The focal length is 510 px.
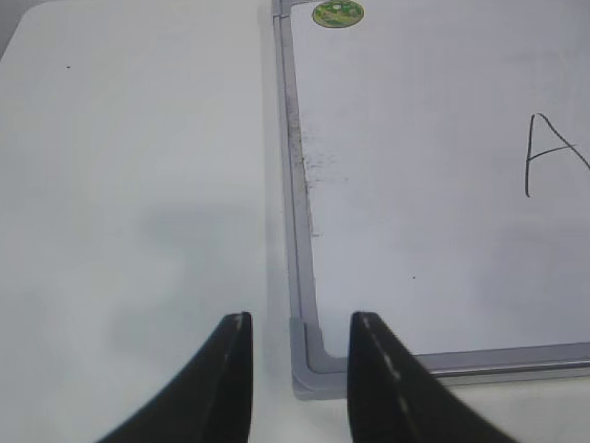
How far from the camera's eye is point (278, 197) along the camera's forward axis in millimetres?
422

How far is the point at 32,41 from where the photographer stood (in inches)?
22.82

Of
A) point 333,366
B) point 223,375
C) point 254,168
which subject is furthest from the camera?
point 254,168

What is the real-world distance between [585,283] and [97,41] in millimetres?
528

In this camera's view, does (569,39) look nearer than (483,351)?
No

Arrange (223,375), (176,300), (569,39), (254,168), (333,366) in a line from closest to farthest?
(223,375) < (333,366) < (176,300) < (254,168) < (569,39)

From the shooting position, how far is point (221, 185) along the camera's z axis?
0.434m

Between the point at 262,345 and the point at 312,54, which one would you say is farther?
the point at 312,54

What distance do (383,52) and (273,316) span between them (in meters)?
0.303

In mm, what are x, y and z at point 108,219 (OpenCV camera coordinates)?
(-152, -2, 419)

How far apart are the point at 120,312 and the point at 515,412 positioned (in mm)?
265

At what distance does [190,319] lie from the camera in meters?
0.360

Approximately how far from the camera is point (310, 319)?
346mm

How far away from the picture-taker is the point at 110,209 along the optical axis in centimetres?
42.5

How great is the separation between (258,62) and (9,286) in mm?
311

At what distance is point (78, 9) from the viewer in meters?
0.614

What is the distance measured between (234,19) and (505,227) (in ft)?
1.246

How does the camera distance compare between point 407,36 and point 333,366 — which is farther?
point 407,36

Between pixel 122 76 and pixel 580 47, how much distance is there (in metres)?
0.454

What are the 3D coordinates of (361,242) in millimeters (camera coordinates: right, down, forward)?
(49, 15, 382)

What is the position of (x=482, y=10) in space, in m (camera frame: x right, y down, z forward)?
(0.199, -0.223, 0.548)

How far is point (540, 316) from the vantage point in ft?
1.107

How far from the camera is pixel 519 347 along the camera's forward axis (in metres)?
0.325
